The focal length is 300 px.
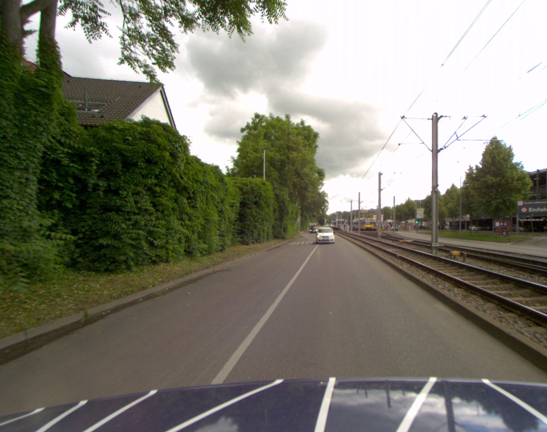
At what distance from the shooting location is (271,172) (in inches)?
1103

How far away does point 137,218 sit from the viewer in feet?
30.9

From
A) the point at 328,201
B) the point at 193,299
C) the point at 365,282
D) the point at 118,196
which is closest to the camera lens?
the point at 193,299

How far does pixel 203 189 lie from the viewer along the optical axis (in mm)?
12576

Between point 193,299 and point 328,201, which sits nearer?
point 193,299

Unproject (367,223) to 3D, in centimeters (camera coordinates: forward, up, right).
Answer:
(7555, -204, 2530)

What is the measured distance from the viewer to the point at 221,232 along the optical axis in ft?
50.1

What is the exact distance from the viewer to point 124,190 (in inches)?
354

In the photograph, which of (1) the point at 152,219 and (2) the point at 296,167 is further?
(2) the point at 296,167

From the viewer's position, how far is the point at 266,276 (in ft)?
33.5

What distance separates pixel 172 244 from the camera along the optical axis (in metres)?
10.7

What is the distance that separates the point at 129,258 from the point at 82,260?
1.47 meters

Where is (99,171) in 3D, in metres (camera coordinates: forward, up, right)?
(8.71, 1.09, -4.25)

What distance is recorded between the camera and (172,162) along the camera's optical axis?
1011 centimetres

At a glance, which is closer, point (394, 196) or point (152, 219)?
point (152, 219)

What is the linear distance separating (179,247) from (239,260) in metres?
3.97

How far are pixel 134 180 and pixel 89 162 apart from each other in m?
1.07

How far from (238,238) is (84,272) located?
40.6 ft

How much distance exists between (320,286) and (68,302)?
5.43 m

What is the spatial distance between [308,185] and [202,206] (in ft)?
58.3

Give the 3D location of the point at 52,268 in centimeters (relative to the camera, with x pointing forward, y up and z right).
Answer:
(744, -116, -455)

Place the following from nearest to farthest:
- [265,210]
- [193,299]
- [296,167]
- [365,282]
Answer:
[193,299] < [365,282] < [265,210] < [296,167]

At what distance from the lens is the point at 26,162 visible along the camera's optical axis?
6.86m
